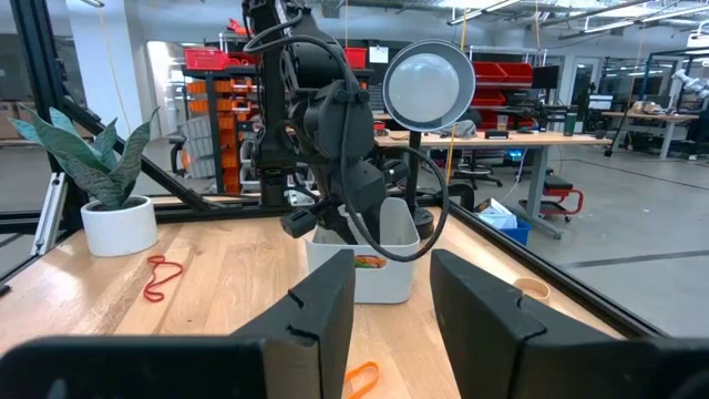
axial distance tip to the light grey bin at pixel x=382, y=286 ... 267 mm.
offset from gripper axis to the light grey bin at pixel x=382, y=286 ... 20 mm right and 187 mm down.
